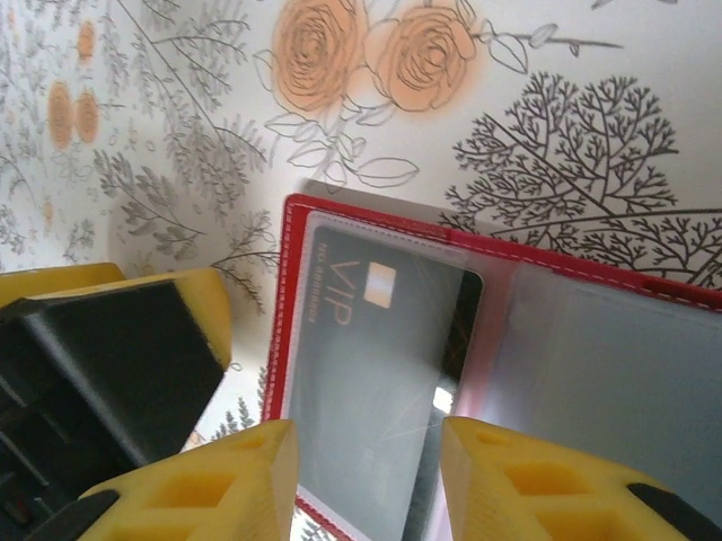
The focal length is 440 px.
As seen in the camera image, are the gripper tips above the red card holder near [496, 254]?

No.

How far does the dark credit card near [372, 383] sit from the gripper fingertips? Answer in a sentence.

The gap is 1.5in.

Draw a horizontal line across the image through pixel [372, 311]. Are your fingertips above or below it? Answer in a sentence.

In the image, the fingertips are below pixel [372, 311].

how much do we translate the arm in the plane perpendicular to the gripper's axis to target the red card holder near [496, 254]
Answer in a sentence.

Jog 1.2in to the right and 1.2in up.

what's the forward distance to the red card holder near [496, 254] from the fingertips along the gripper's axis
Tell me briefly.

1.1in from the fingertips.

